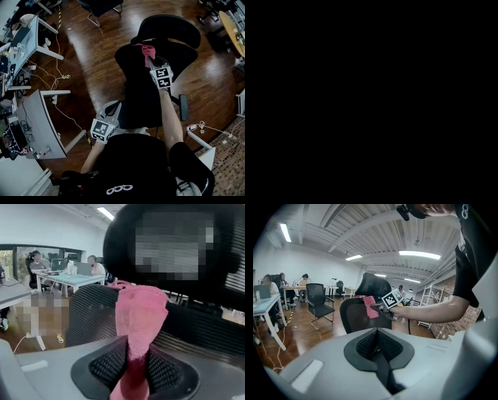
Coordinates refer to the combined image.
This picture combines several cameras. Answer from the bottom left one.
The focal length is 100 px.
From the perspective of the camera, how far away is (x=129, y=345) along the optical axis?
95mm

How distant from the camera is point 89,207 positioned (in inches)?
90.51

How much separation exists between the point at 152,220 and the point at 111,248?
7.6 centimetres

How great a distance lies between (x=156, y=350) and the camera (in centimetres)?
7.8

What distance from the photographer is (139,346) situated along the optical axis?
0.299 ft

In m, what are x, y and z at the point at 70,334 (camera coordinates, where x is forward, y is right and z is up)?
(0.209, -0.119, -0.075)

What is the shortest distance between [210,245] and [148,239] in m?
0.092

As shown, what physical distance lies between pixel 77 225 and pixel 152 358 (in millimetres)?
4255

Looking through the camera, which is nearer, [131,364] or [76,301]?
[131,364]

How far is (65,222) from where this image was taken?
2407 millimetres

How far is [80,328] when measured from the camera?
0.192m

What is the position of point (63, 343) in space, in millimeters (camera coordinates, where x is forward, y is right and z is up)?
(1207, -822, -569)

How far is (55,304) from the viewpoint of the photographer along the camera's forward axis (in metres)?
2.051

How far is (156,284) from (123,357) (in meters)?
0.113

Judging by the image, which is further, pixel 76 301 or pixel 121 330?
pixel 76 301

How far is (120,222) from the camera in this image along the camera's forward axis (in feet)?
0.370

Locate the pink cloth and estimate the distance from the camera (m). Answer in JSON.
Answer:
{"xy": [139, 311], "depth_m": 0.100}
